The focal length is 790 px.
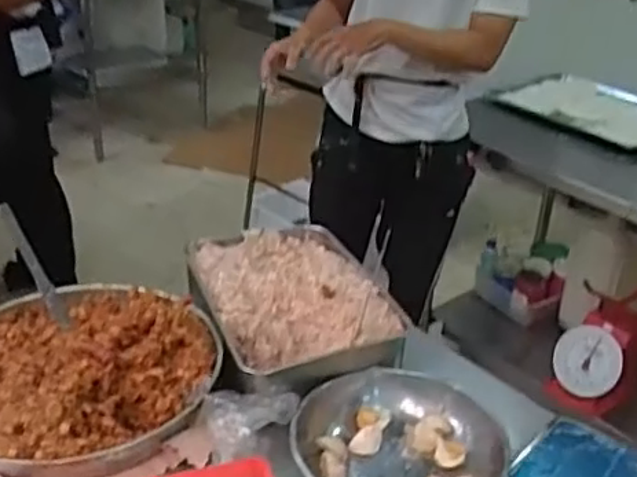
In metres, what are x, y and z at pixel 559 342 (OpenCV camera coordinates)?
(0.678, 0.294, 2.197)

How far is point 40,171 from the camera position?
2606 mm

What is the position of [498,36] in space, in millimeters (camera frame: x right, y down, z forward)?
(390, -437, 1703)

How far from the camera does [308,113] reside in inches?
114.68

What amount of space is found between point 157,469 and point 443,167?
3.962 ft

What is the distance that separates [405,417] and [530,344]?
151.0 cm

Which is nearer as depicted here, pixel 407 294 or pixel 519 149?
pixel 407 294

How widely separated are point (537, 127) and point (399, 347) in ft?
4.764

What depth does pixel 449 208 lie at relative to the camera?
1.979 metres

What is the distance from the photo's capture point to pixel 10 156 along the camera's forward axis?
8.077 feet

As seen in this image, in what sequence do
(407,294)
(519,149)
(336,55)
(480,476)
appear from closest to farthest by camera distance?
(480,476) → (336,55) → (407,294) → (519,149)

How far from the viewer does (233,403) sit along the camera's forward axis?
3.011 ft

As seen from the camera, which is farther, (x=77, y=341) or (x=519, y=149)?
(x=519, y=149)

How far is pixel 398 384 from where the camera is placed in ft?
3.230

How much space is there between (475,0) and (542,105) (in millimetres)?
691

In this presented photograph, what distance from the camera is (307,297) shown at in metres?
1.129

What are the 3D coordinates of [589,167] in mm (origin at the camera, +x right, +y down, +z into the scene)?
(746, -196, 2155)

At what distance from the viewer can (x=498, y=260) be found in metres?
2.457

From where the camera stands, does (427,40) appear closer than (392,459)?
No

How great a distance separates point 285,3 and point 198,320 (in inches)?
73.16

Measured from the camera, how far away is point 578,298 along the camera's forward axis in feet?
7.232

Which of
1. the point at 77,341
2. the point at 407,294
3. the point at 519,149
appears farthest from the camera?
the point at 519,149

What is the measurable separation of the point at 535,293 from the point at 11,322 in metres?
1.689
